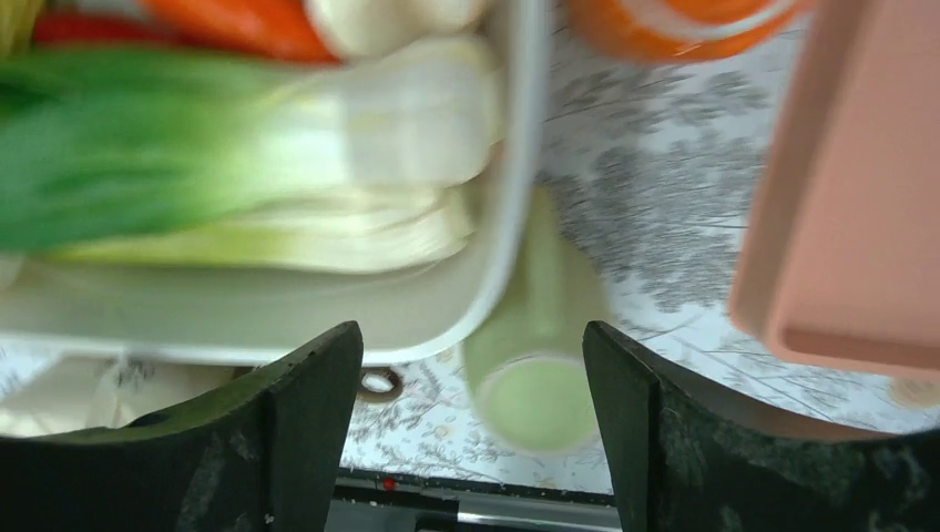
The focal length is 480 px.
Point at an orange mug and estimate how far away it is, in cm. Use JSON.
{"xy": [647, 30], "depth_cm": 15.7}
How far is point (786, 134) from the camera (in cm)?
24.0
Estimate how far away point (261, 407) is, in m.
0.08
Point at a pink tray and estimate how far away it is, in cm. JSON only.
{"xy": [837, 279], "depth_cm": 25.9}
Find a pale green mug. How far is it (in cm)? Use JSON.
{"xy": [523, 360], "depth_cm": 19.2}
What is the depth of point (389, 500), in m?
0.38
